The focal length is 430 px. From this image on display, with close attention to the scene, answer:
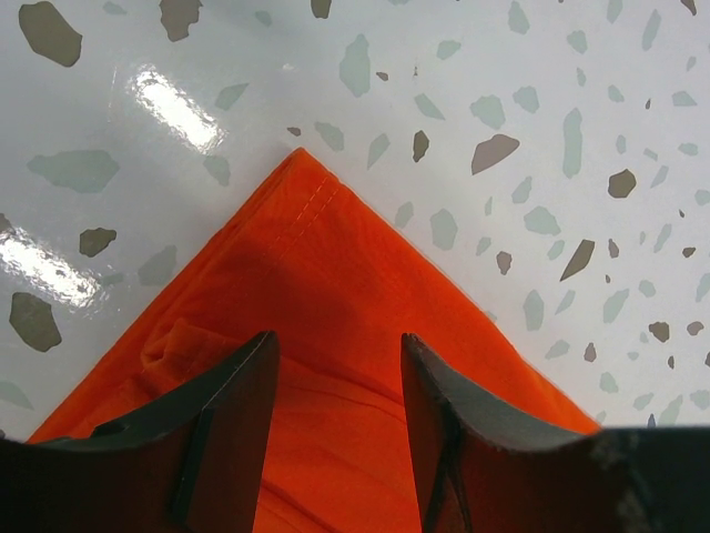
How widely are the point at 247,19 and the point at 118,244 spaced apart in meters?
0.090

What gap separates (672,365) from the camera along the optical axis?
0.829ft

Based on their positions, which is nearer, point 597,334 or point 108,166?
point 108,166

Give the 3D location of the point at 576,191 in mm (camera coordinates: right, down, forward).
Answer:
(104, -38, 209)

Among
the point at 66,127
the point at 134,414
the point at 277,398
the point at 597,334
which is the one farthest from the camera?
the point at 597,334

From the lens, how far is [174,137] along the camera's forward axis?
148mm

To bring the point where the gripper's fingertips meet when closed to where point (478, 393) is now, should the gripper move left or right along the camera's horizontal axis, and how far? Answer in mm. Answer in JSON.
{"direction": "right", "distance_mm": 33}

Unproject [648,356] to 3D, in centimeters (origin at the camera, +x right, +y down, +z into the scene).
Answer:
(16.4, 5.0, 24.5)

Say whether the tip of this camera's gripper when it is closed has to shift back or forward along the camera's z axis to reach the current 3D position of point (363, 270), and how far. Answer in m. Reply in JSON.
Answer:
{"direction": "forward", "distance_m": 0.025}

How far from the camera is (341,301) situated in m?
0.174

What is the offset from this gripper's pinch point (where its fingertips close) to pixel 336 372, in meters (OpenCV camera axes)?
(-0.002, 0.018, 0.031)

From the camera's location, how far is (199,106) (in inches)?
5.87

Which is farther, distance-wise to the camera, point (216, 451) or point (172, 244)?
point (172, 244)

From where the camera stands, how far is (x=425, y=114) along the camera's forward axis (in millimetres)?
178

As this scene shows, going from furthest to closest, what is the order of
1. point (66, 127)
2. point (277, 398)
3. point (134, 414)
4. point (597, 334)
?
1. point (597, 334)
2. point (277, 398)
3. point (66, 127)
4. point (134, 414)

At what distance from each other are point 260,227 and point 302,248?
0.018 metres

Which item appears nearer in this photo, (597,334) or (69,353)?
(69,353)

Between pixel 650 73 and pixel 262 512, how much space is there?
27.4 cm

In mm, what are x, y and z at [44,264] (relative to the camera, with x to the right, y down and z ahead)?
(-105, -2, 141)

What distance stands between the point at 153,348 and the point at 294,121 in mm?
96

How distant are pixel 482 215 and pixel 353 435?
0.365 feet

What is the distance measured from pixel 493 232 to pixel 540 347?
6.6 centimetres

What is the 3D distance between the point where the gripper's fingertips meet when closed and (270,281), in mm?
35

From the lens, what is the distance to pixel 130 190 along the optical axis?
0.146 metres

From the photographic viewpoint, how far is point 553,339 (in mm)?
218

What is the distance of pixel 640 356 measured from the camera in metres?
0.242

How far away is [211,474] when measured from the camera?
79mm
